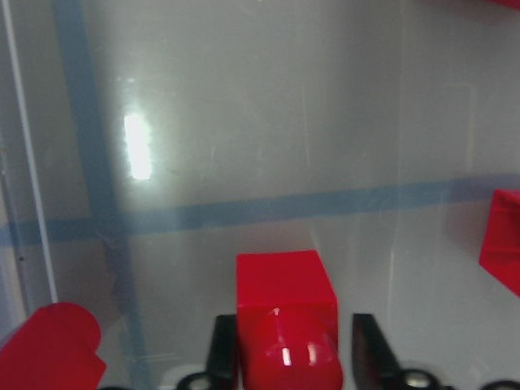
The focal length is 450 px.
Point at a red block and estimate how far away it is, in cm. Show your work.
Position in the image: (286, 334)
Edges: (238, 336), (338, 328)
Apparent span = √((338 − 238)² + (336 − 328)²) = 100 px
Physical span ≈ 2.9 cm
Depth = focal length × physical span / apparent span = 450 × 2.9 / 100 = 13.1 cm
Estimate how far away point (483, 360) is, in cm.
19.4
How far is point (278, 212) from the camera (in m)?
0.174
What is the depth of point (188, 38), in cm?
15.7
